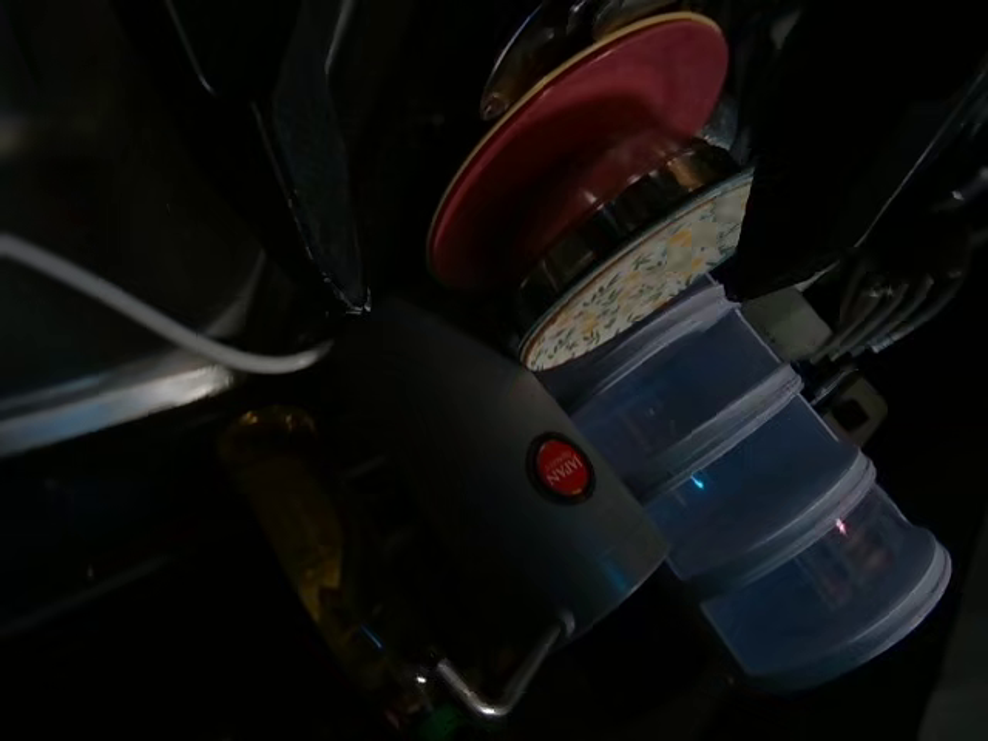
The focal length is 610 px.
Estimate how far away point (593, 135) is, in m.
0.344
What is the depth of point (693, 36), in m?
0.313
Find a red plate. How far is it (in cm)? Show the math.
Position in the image: (653, 76)
Edges: (430, 263), (715, 27)
Span in the image = √((715 - 430)² + (263 - 27)²) = 370 px
Real span ≈ 19.7 cm
Distance = focal length × real span / span in the image = 610 × 19.7 / 370 = 32.5 cm
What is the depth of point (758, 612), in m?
0.508
